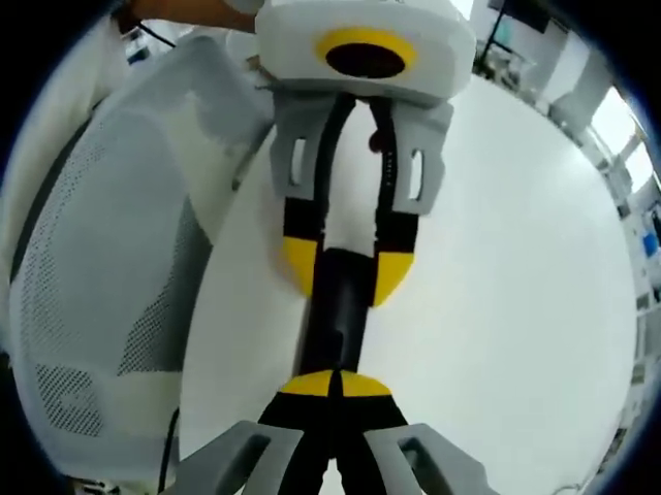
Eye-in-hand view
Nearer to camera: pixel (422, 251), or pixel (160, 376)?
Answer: Pixel (422, 251) is closest.
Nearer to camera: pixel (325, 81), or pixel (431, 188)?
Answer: Pixel (325, 81) is closest.
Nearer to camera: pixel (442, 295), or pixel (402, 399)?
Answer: Pixel (402, 399) is closest.
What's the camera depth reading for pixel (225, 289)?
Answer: Estimated at 0.167 m.
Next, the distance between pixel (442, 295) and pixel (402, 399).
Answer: Straight line: 0.092 m.
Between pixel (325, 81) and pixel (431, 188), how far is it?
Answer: Close to 0.075 m.
